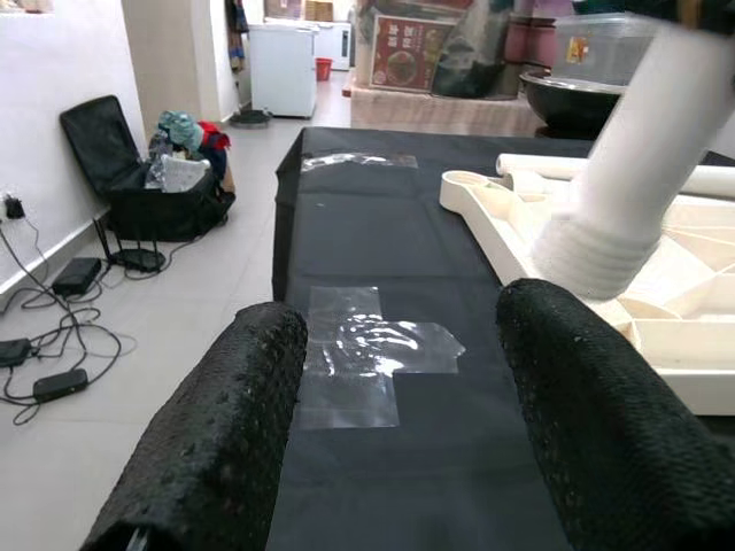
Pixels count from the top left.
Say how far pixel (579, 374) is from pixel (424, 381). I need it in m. Roughly 0.217 metres
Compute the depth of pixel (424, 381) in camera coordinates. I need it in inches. Roughly 11.1 inches
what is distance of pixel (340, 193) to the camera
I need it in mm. Roughly 537 millimetres
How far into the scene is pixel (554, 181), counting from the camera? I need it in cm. Roughly 48.5 centimetres
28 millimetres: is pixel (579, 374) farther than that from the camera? Yes
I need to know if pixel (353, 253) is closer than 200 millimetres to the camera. No
